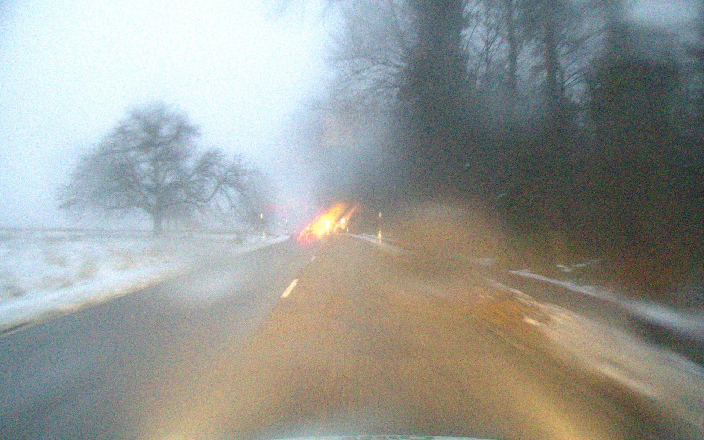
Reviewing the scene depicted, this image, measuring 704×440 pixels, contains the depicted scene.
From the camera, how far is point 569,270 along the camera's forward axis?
1781 centimetres

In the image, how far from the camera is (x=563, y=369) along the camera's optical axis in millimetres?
6530

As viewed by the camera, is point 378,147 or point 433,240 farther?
point 433,240

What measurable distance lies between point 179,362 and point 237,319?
2.99 meters

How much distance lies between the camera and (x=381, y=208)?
46215mm

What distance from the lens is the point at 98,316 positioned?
32.7 feet

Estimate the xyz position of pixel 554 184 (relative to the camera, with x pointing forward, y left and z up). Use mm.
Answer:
(18605, -6193, 961)

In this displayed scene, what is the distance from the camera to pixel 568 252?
18.5m

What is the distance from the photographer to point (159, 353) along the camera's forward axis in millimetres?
7101

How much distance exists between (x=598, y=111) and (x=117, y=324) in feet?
40.2

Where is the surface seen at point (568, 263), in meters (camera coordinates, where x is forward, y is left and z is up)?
(18.51, -6.58, -1.39)

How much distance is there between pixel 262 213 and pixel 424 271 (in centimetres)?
2755

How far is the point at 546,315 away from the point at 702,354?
2.67 metres

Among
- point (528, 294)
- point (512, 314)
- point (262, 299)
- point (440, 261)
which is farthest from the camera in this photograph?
point (440, 261)

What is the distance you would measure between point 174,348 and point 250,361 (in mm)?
1301

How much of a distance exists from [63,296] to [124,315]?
3299 mm

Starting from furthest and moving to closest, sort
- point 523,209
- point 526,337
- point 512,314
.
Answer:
point 523,209, point 512,314, point 526,337

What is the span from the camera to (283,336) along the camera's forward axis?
8.18m

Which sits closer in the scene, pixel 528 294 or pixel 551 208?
pixel 528 294

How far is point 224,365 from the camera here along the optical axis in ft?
21.4

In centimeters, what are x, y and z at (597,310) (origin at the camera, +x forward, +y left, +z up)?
(1057, -428, -160)

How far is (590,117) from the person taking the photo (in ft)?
45.7
